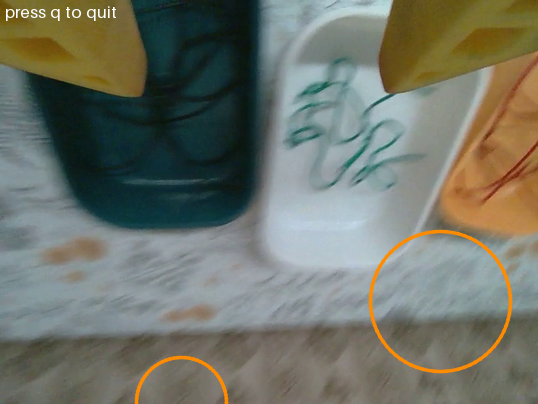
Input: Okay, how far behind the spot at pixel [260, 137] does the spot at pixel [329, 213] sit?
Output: Just about 125 millimeters.
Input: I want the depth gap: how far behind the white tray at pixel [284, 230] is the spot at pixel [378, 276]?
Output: 95 millimeters.
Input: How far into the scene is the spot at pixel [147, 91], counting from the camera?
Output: Close to 290 millimeters.
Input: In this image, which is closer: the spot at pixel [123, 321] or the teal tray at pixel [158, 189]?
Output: The teal tray at pixel [158, 189] is nearer the lens.
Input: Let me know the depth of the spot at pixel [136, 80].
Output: Maybe 88 millimeters.
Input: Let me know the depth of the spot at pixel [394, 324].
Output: Around 544 millimeters.
